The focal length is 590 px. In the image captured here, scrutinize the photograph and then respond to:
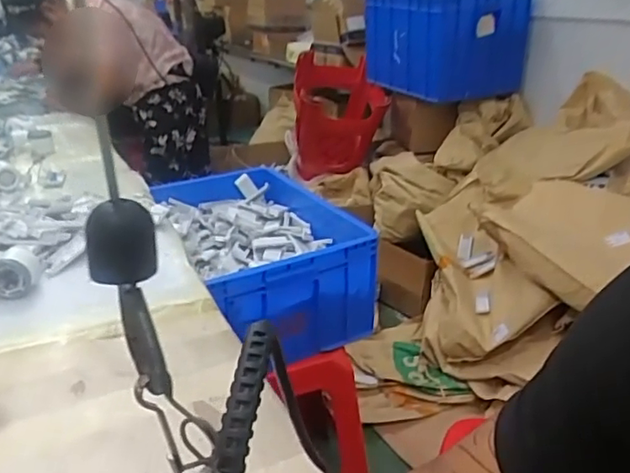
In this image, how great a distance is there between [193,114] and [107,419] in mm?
1571

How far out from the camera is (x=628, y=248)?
4.860 feet

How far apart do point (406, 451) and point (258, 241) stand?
0.673 metres

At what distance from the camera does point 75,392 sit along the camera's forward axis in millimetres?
611

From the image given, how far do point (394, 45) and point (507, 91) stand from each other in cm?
45.7

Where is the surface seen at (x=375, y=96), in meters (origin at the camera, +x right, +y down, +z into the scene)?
(0.244, -0.564, 2.366)

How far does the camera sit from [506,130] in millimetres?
2132

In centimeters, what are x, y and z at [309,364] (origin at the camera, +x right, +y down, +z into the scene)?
(-1.0, 24.3, 111.4)

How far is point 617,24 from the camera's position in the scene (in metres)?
1.915

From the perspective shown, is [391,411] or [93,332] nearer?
[93,332]

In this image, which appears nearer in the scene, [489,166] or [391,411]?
[391,411]

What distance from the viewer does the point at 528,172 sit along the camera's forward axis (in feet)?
6.206

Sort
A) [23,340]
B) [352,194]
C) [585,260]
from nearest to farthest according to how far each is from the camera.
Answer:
[23,340] < [585,260] < [352,194]

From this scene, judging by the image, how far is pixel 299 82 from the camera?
240.8 centimetres

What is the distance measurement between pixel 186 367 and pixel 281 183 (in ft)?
2.662

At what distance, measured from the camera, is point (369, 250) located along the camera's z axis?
110.8cm

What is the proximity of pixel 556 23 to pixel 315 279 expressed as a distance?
152.2 centimetres

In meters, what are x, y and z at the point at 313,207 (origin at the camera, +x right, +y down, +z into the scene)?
(-0.004, -0.067, 1.351)

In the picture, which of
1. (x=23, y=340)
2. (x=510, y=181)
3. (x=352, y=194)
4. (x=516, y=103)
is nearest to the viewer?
(x=23, y=340)

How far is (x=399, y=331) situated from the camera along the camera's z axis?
6.134 ft

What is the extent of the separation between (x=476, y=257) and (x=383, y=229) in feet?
1.315

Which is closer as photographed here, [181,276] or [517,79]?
[181,276]

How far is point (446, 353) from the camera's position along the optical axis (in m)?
1.598
